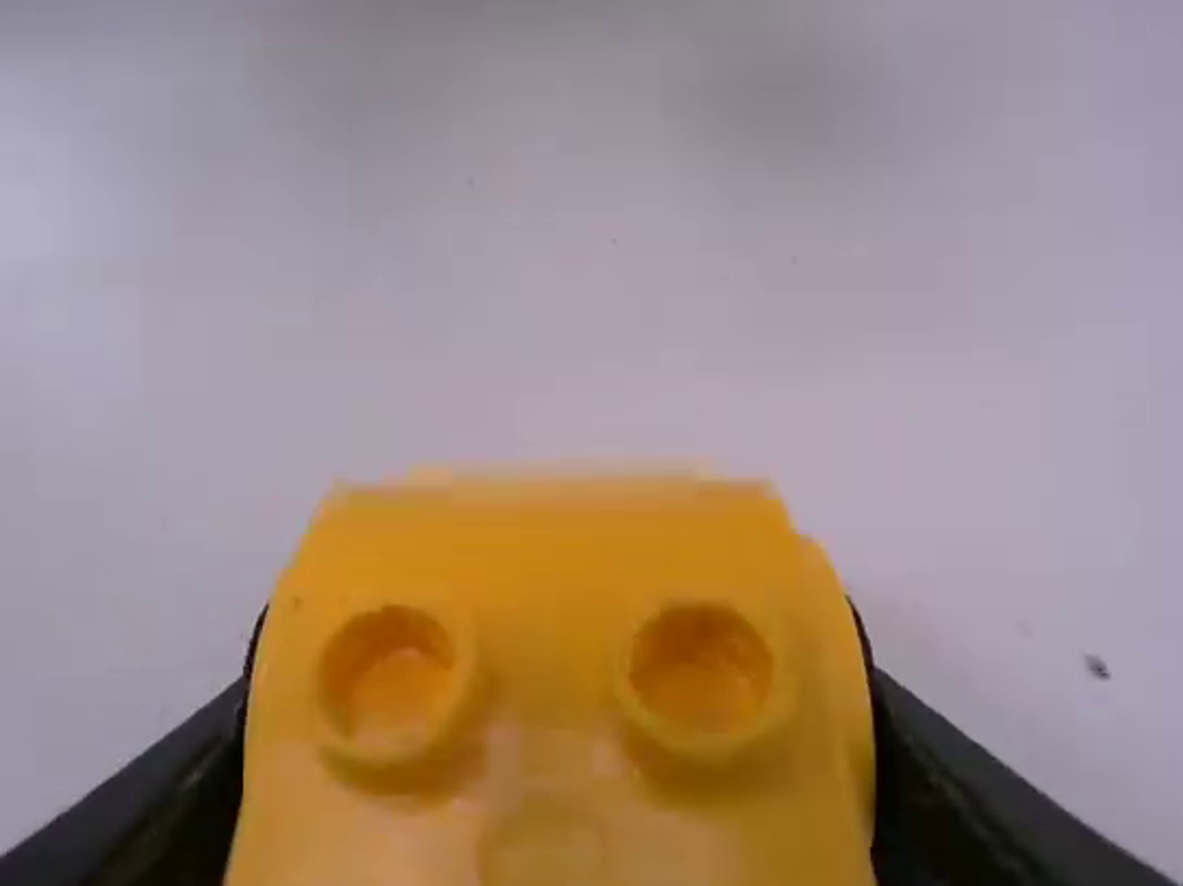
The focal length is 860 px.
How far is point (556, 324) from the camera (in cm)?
14.8
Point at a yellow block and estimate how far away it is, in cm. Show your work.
Position in the image: (548, 698)
Endpoints: (250, 697), (867, 697)
Size in pixels = 867 − 250 = 617 px
Physical size ≈ 5.7 cm
Distance from the camera = focal length × physical size / size in pixels = 860 × 5.7 / 617 = 7.9 cm
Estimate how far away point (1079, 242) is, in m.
0.160
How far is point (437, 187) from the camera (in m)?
0.173
